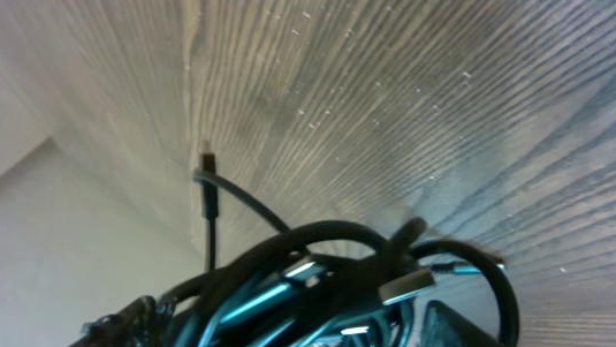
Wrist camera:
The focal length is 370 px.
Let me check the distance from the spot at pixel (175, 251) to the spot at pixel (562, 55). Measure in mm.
861mm.
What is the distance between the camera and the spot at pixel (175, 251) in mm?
856mm.
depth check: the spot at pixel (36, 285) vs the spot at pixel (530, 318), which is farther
The spot at pixel (36, 285).
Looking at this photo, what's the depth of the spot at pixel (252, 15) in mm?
178mm.
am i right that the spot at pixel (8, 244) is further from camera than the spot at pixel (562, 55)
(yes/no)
Yes.
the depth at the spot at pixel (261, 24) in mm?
179mm.
